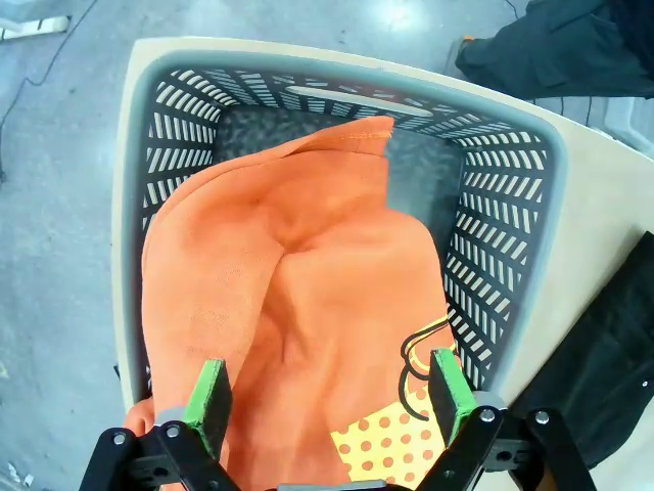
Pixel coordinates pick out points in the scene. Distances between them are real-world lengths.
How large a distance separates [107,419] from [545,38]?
208.6 centimetres

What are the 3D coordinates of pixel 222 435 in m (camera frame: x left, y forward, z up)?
(0.037, 0.117, -0.067)

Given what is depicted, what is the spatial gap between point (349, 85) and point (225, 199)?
0.08 m

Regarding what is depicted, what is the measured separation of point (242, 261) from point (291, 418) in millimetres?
83

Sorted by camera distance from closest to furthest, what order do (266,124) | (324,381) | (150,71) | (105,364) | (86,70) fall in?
1. (150,71)
2. (324,381)
3. (266,124)
4. (86,70)
5. (105,364)

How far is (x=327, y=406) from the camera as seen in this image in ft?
0.61

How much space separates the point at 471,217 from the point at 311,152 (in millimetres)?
136

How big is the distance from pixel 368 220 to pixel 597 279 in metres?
0.30

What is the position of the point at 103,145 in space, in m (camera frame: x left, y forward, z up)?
(0.774, 1.096, 0.353)

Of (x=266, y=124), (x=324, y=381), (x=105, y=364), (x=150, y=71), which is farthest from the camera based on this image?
(x=105, y=364)

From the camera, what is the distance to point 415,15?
1.01m

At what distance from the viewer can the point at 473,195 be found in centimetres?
26.3

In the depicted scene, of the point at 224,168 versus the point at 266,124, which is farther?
the point at 266,124

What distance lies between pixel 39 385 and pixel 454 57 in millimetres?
2304

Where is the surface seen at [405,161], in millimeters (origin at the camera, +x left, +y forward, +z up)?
(-63, 283, 68)

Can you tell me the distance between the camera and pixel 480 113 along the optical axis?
0.536 feet

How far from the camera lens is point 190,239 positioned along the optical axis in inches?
6.30

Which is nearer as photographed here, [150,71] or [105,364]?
[150,71]

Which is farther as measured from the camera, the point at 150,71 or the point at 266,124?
the point at 266,124

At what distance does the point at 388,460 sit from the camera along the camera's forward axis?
0.608ft

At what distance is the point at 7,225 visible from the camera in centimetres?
115.7

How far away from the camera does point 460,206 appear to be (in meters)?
0.29

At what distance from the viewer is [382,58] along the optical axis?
1.05 m
